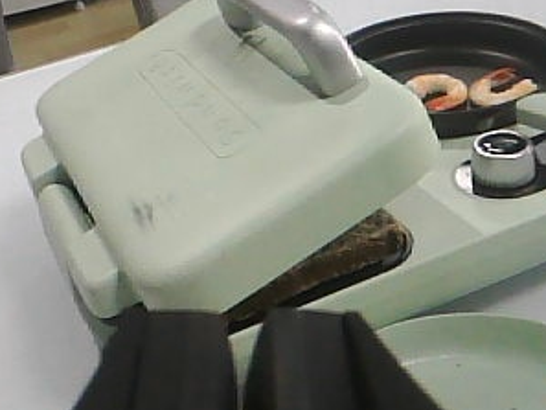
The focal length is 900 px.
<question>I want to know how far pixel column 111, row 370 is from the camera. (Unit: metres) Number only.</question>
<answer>0.100</answer>
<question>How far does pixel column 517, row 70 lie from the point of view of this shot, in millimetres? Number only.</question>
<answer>616</answer>
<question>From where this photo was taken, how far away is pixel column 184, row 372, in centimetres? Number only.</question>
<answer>10.0</answer>
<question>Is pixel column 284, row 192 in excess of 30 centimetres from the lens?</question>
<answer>yes</answer>
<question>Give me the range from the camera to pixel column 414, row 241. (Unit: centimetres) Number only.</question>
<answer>46.6</answer>
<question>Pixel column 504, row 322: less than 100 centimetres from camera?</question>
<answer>yes</answer>
